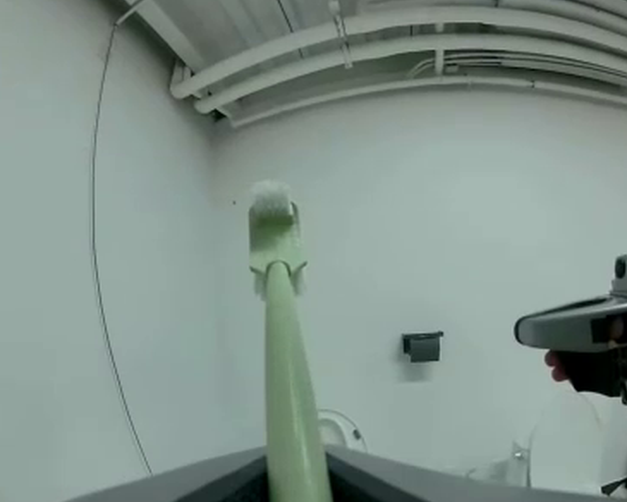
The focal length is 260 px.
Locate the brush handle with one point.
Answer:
(296, 466)

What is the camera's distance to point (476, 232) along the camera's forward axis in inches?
47.38

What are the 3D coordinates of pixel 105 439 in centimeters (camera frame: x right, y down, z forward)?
(-67.0, 55.9, 52.6)

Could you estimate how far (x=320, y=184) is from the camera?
145.1 centimetres

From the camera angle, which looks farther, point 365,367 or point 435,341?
point 365,367

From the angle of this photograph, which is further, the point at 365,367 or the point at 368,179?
the point at 368,179

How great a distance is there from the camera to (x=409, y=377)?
1.091 metres

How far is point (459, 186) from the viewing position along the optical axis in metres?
1.283

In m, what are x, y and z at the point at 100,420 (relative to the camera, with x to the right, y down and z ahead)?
(-0.681, 0.495, 0.542)

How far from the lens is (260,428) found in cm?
117.9

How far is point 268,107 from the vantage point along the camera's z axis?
1.623 m

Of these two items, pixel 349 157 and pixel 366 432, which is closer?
pixel 366 432

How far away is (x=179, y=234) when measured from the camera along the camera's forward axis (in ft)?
3.975

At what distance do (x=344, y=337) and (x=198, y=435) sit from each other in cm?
86.1

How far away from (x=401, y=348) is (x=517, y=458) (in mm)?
697

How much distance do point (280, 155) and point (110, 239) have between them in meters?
1.055

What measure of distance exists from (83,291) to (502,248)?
1.737m

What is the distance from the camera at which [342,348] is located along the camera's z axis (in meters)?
1.195
